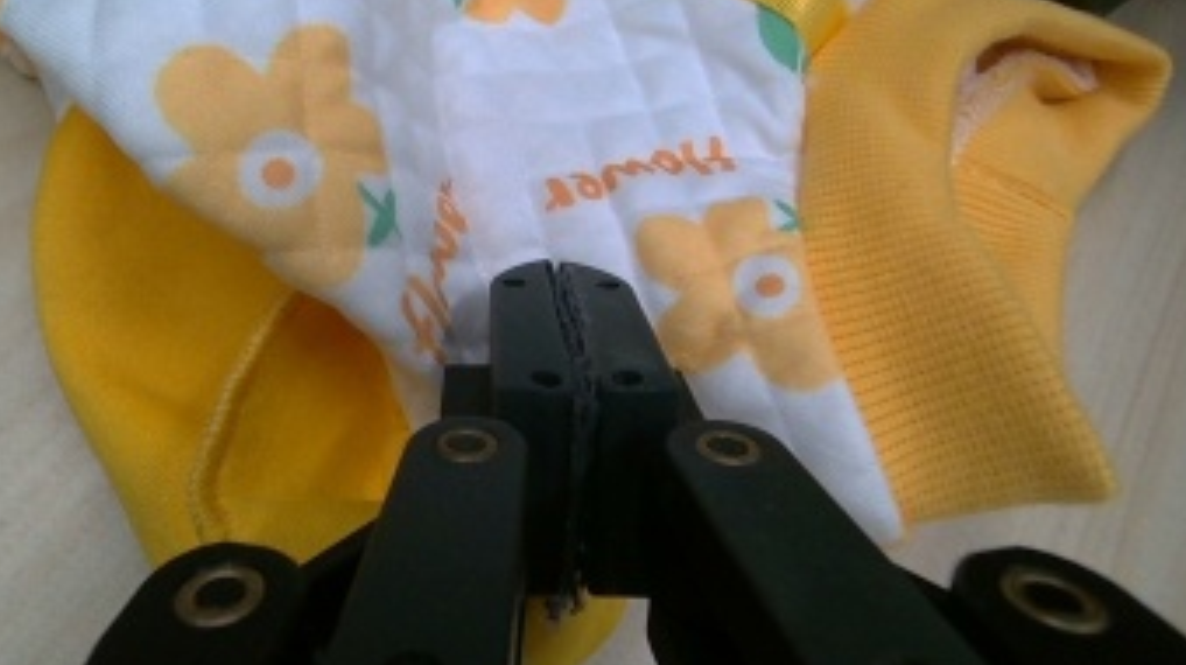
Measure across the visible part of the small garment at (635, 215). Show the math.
True span ≈ 15.2 cm
Opposite edges: (40, 215), (1072, 215)
Span in the image = 1072 - 40 = 1032 px
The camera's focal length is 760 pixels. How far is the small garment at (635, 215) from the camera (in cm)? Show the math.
Distance from the camera = focal length · true span / span in the image = 760 · 15.2 / 1032 = 11.2 cm
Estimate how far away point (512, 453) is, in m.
0.07
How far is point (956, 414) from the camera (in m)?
0.09
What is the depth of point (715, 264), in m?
0.10
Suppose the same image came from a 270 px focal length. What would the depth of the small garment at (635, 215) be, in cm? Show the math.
Distance from the camera = focal length · true span / span in the image = 270 · 15.2 / 1032 = 4.0 cm
